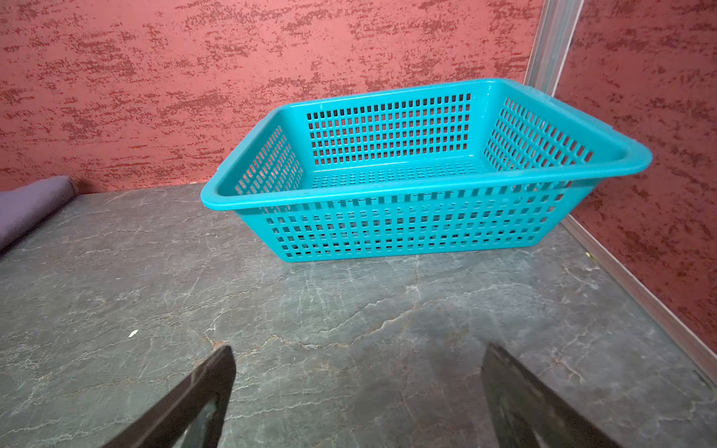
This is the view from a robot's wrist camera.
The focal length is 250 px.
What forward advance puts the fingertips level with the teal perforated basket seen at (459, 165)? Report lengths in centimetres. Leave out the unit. 33.0
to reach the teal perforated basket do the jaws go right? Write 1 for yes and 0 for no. 1
